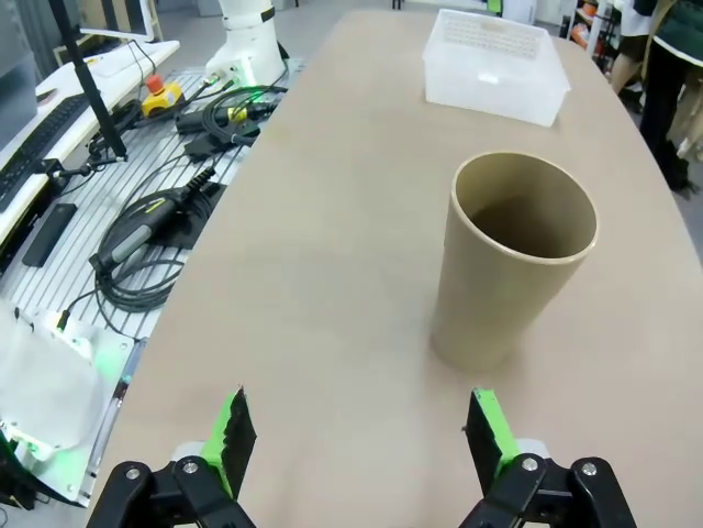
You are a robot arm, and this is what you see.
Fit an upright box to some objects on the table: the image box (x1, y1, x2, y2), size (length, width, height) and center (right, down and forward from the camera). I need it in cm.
beige cup: [432, 153, 598, 372]; [8.4, 8.4, 15.8]; [9.8, 1.3, 26.0] cm

